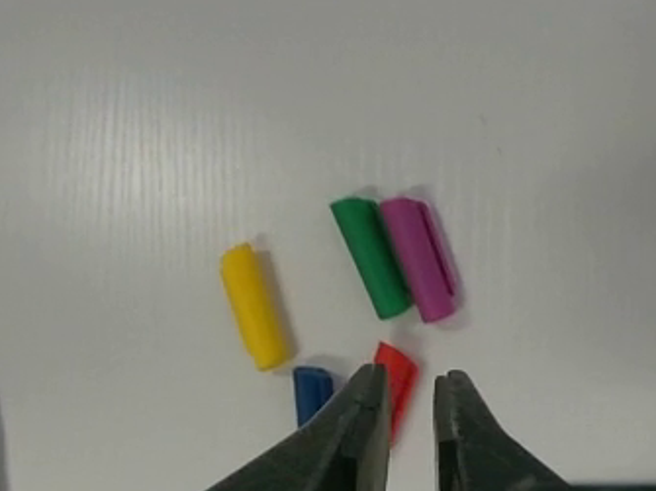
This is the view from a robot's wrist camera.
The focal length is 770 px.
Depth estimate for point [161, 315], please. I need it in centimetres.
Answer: about 28.0 centimetres
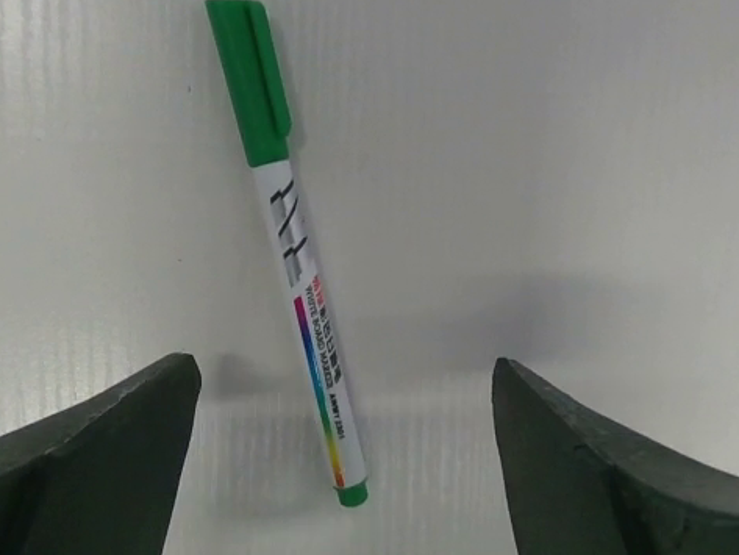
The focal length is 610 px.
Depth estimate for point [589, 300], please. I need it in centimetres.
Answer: about 18.5 centimetres
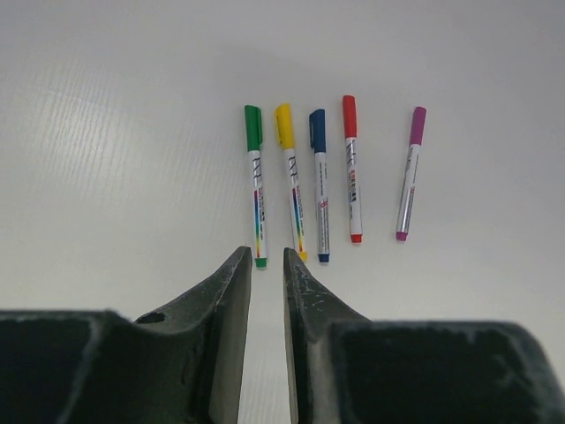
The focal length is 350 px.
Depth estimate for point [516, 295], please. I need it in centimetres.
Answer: about 38.3 centimetres
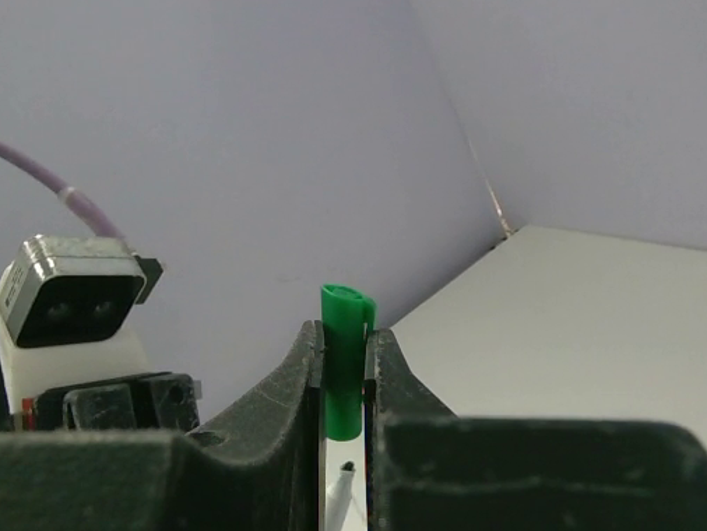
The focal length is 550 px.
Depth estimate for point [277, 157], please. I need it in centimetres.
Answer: about 77.9 centimetres
